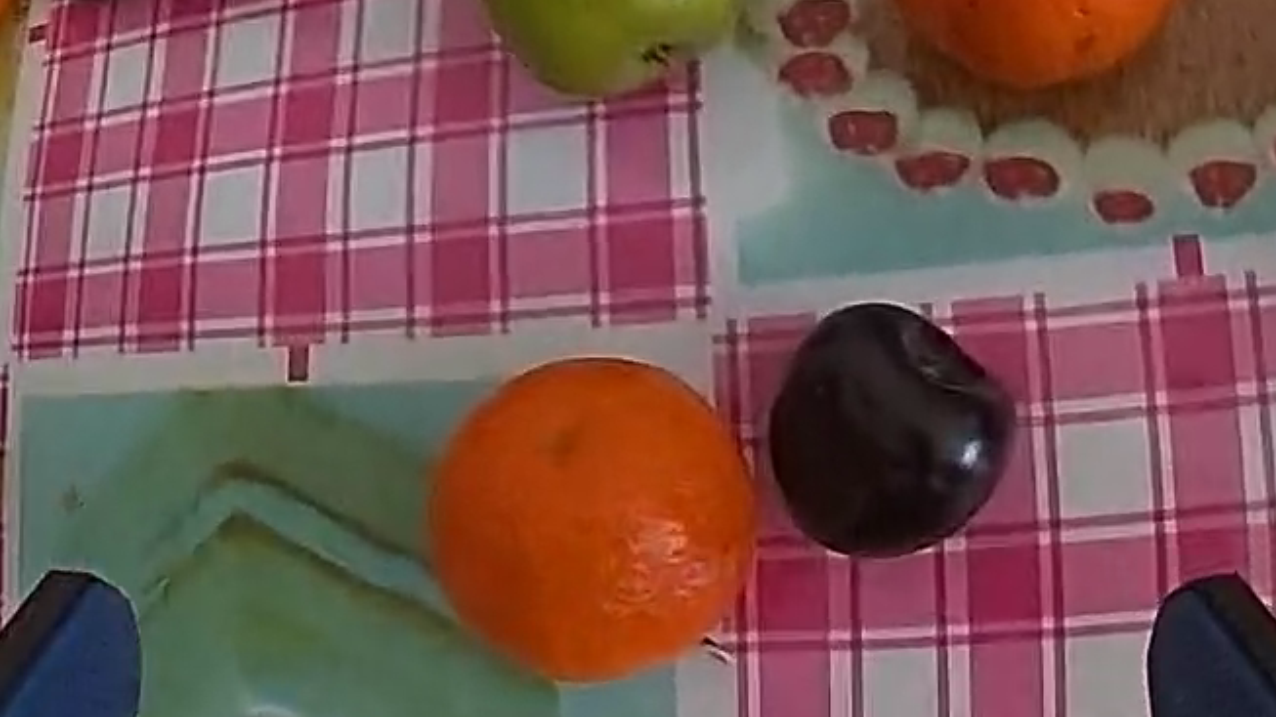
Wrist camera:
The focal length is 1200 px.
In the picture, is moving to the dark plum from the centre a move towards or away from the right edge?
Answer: towards
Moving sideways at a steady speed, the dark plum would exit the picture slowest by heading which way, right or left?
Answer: left
